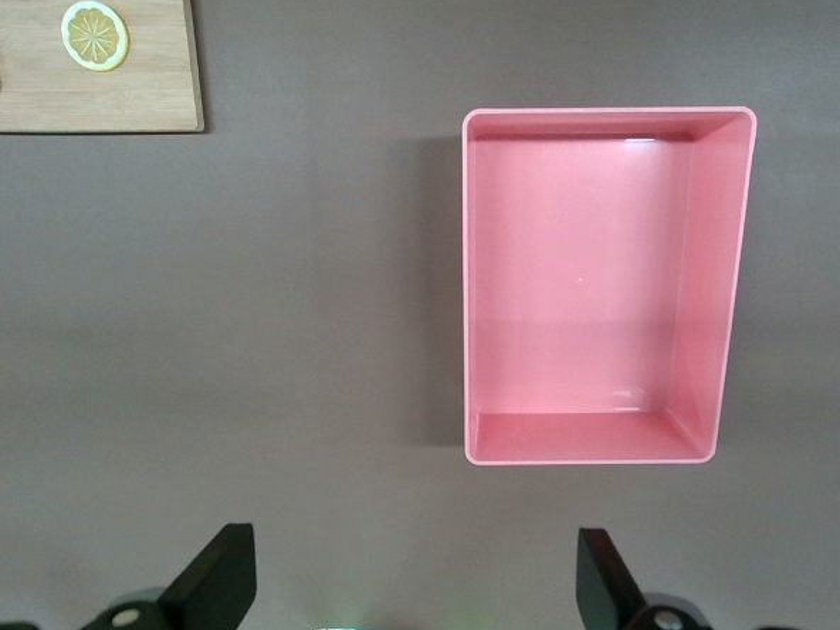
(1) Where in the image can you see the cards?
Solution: can't see any cards
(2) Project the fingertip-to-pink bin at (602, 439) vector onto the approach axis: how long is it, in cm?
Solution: around 38.8 centimetres
